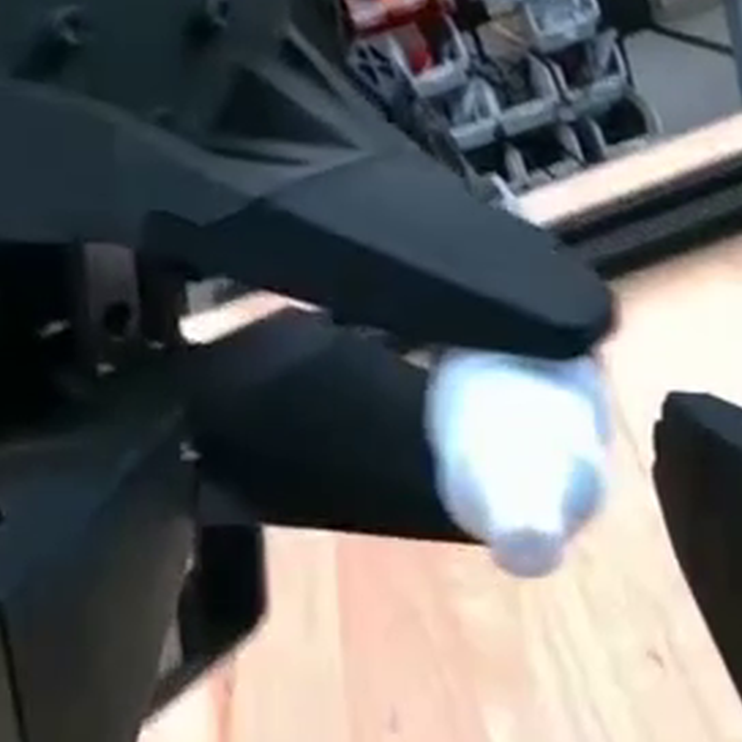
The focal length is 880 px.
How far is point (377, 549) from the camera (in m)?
0.390
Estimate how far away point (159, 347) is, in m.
0.141
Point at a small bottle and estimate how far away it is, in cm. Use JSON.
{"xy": [516, 410], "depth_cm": 7.6}
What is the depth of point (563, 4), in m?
1.971
